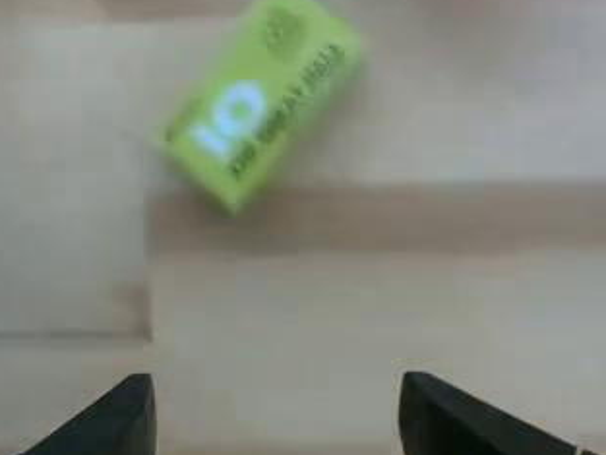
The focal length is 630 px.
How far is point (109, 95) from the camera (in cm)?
17.8
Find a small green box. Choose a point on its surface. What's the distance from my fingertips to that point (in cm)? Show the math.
Where the fingertips would meet: at (294, 411), depth ≈ 10.9 cm
Small green box: at (260, 95), depth ≈ 16.0 cm
Forward = object depth - fingertip depth = 16.0 - 10.9 = 5.1 cm
Right of the fingertips ≈ -0.4 cm
Down from the fingertips ≈ -7.2 cm
Distance = √(forward² + right² + down²) = √(5.1² + (-0.4)² + (-7.2)²) = 8.8 cm
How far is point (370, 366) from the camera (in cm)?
19.5
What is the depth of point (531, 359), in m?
0.191
